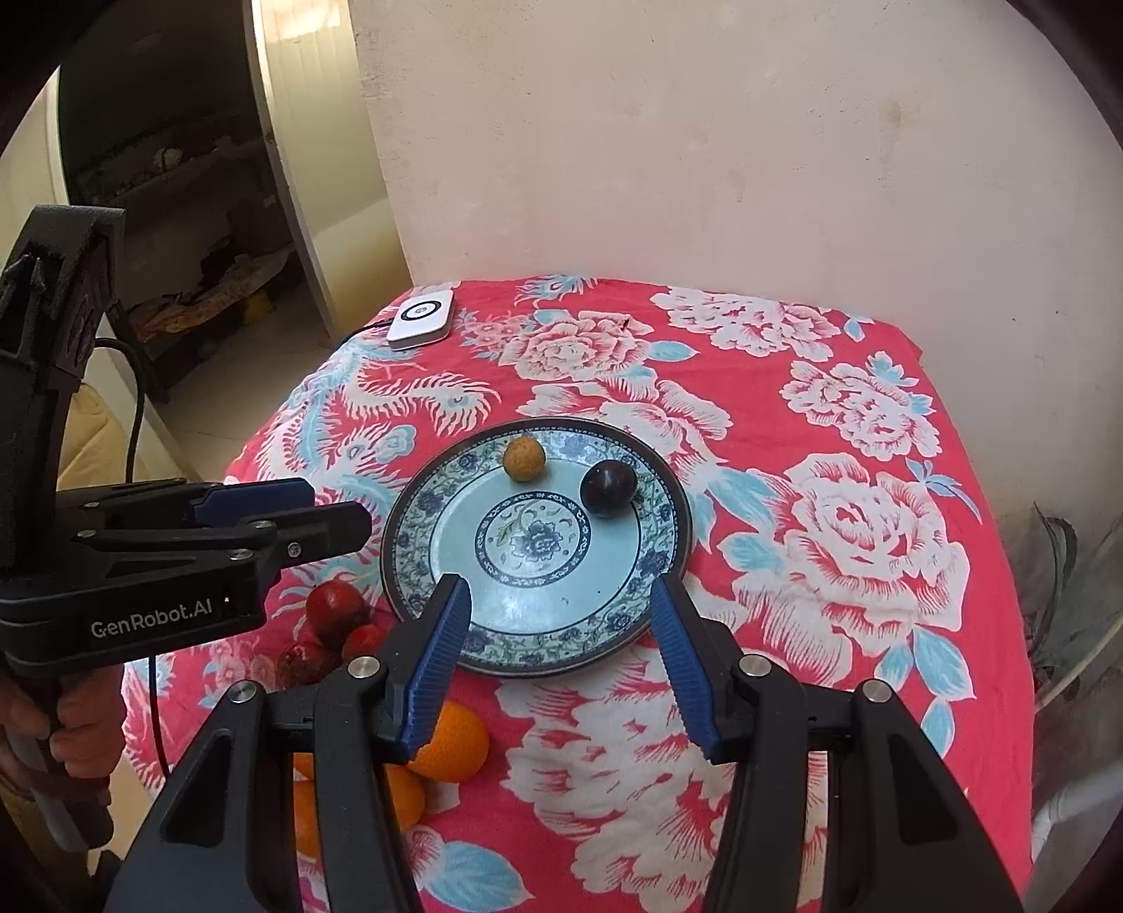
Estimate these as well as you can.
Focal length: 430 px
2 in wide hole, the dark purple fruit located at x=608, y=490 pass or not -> yep
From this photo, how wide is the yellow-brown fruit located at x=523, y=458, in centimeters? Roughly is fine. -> 2 cm
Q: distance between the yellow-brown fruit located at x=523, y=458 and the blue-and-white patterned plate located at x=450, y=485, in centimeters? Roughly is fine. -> 5 cm
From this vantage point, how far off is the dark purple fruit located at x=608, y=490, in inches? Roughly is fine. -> 8 in
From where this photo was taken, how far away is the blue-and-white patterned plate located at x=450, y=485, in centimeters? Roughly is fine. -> 23 cm
